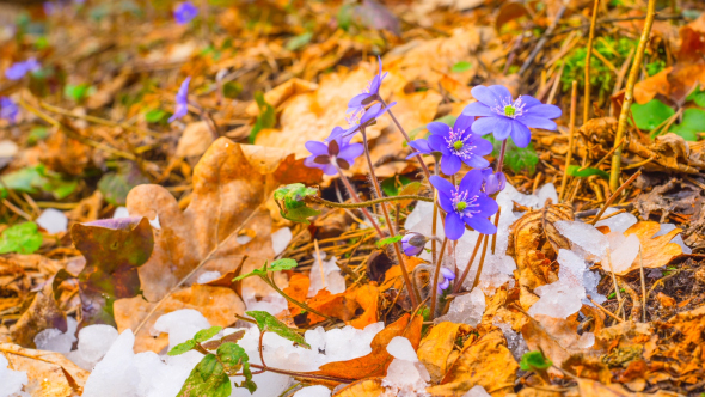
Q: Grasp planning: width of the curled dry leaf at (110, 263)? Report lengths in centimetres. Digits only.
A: 2.5
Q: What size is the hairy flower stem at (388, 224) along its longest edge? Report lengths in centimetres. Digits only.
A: 5.6
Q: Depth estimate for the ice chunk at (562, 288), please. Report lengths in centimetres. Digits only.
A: 15.5
